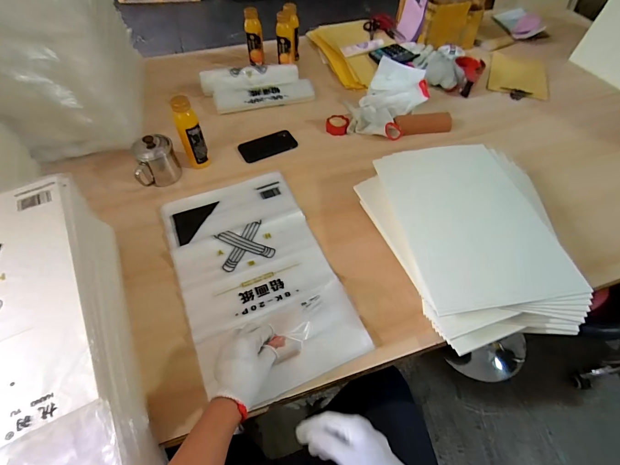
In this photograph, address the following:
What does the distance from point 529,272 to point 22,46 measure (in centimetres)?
96.4

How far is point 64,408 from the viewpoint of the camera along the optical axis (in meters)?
0.33

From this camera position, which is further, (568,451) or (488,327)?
(568,451)

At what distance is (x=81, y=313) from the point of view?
387 mm

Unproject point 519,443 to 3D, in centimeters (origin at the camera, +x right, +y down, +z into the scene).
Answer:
(73.4, 73.7, 113.7)

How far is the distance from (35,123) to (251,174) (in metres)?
0.47

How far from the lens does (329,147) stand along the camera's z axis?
2.768 ft

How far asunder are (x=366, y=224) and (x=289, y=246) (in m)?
0.17

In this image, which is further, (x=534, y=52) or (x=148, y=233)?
(x=534, y=52)

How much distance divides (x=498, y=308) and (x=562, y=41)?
3.861ft

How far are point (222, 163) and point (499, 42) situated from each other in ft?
3.69

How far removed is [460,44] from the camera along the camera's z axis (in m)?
1.15

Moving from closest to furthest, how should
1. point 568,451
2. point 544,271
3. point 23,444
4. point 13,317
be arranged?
point 23,444, point 13,317, point 544,271, point 568,451

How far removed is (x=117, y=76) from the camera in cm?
76.8

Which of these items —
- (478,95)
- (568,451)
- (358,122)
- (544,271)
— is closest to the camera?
(544,271)

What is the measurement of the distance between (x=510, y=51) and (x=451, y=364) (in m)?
1.21

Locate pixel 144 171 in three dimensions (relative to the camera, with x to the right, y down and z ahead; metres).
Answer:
(-0.383, -0.141, 0.756)

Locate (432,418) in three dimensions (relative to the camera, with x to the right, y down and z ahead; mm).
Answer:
(457, 690, 1210)

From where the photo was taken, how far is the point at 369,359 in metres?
0.56

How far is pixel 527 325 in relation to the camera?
1.804ft

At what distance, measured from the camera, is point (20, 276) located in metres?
0.41

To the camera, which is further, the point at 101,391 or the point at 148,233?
the point at 148,233

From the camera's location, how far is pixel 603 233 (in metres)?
0.90
